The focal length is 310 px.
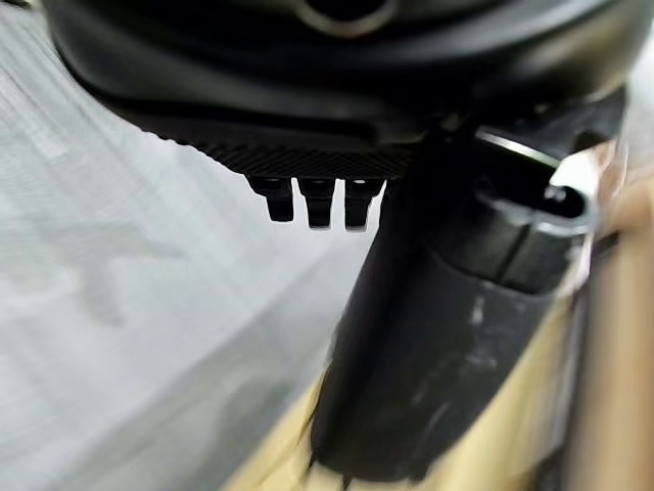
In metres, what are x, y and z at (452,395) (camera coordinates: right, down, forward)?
(0.022, 0.027, 0.063)

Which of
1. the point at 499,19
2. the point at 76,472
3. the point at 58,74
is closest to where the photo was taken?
the point at 499,19

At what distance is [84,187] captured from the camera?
0.583 metres

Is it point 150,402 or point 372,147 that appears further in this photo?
point 150,402

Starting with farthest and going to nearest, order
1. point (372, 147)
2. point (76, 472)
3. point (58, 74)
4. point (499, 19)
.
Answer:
point (58, 74), point (76, 472), point (372, 147), point (499, 19)

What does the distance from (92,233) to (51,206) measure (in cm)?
7.5

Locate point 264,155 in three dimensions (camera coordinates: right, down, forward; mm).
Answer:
(-19, -24, 73)

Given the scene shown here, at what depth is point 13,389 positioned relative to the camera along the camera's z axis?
17.87 inches

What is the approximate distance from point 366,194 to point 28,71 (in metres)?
0.814

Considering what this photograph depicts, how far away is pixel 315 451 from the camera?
87 mm

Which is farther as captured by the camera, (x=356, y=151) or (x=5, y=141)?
(x=5, y=141)

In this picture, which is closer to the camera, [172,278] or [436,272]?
[436,272]

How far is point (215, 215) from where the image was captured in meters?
0.729

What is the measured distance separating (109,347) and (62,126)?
426mm

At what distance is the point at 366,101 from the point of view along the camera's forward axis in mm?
48

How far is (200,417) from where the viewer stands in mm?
591

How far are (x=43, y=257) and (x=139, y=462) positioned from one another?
0.377 metres

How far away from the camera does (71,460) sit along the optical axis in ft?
1.543

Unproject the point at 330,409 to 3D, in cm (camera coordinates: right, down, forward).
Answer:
(-0.3, 3.8, 7.9)

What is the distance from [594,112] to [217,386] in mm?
700

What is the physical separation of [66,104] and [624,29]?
84.8 cm

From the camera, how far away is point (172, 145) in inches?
28.17

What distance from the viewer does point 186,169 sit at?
2.358ft
